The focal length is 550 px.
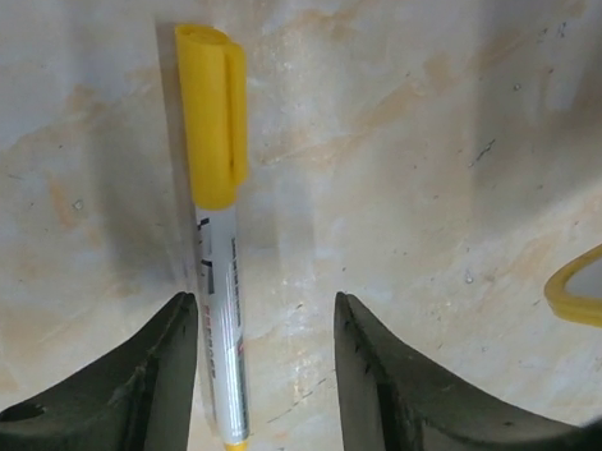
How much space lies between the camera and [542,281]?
226 mm

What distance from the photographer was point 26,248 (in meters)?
0.13

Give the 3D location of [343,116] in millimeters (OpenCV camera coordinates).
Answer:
(11, -29, 148)

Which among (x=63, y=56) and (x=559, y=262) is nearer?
(x=63, y=56)

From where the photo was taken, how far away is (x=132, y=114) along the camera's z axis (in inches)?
4.88

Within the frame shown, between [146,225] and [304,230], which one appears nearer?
[146,225]

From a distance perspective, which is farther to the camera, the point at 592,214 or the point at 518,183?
the point at 592,214

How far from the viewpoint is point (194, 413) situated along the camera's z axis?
0.603 ft

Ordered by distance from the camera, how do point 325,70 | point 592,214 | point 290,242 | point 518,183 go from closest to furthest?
point 325,70 < point 290,242 < point 518,183 < point 592,214

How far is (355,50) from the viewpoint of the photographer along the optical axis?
14.0 centimetres

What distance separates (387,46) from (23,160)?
0.09 metres

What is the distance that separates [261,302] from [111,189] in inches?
2.37

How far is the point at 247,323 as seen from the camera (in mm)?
172

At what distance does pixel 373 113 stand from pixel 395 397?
3.49 inches

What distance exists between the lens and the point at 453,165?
17.4 cm

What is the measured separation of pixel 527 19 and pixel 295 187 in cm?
7.9

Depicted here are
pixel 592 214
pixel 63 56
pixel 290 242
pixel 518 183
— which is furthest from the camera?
pixel 592 214

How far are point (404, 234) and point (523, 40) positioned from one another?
0.215 feet

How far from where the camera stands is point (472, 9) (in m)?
0.15

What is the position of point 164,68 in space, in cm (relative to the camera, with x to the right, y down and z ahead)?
(-3.1, -3.5, 12.2)

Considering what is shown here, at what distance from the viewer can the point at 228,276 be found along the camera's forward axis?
0.495 ft

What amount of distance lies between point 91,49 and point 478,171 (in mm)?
122

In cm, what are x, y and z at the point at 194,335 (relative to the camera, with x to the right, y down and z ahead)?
(-2.7, 2.8, 13.8)
